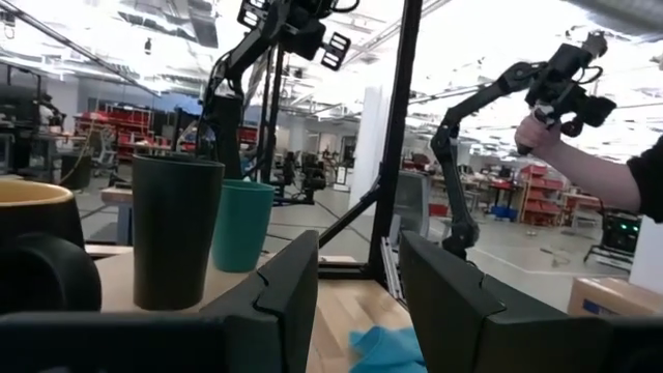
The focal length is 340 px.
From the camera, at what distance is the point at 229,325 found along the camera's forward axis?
0.035 meters

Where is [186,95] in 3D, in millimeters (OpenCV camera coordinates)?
(-2216, -1410, 5043)

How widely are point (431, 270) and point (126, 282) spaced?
1.123 feet

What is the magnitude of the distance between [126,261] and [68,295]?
25.8 centimetres

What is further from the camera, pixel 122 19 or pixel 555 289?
pixel 122 19

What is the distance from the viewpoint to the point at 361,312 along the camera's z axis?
0.645 meters

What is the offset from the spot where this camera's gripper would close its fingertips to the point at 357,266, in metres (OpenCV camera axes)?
(0.051, 0.177, 0.740)

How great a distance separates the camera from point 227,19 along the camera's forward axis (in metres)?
4.291

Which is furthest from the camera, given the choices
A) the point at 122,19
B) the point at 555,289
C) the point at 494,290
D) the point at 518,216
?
the point at 518,216

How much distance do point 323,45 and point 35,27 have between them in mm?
5993

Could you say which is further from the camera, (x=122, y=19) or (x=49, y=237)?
(x=122, y=19)

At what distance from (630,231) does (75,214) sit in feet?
18.297

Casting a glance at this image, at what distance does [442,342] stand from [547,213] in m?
6.547

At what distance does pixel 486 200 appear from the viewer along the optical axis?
18.517 ft

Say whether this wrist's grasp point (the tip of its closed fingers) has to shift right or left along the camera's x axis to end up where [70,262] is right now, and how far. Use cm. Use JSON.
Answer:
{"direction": "left", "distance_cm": 13.5}

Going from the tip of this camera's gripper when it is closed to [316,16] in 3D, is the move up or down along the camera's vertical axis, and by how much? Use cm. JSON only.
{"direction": "up", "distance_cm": 31.1}

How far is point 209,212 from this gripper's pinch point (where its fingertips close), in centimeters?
21.5

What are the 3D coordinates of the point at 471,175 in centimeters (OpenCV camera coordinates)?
(229.7, -22.6, 556.8)

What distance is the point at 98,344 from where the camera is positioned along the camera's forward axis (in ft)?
0.115

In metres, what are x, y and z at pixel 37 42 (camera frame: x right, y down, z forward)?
(-4.135, -2.043, 4.645)

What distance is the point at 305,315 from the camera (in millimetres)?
79

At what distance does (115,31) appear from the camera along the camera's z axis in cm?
481.3

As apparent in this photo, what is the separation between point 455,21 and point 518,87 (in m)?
3.497

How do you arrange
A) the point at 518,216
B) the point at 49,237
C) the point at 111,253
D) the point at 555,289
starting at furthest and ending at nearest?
the point at 518,216, the point at 555,289, the point at 111,253, the point at 49,237

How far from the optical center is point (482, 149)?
17.906 feet

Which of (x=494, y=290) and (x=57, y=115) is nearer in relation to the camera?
(x=494, y=290)

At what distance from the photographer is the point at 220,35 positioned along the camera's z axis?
459.4 centimetres
